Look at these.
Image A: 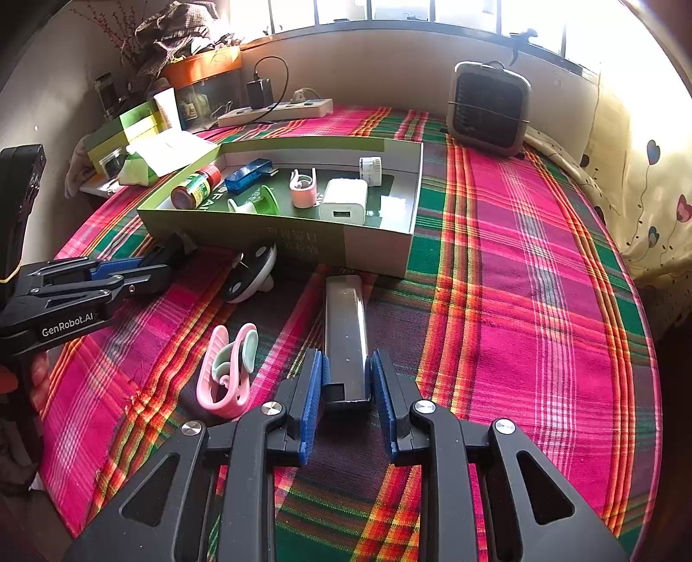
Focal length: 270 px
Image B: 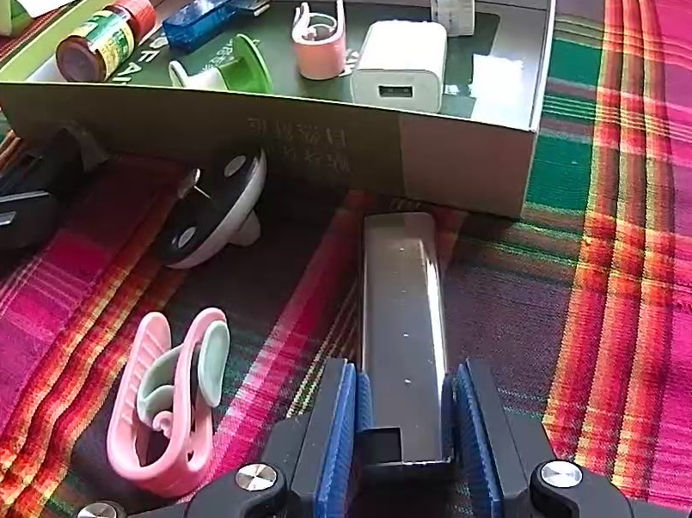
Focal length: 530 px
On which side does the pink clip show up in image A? left
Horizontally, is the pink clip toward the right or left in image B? left
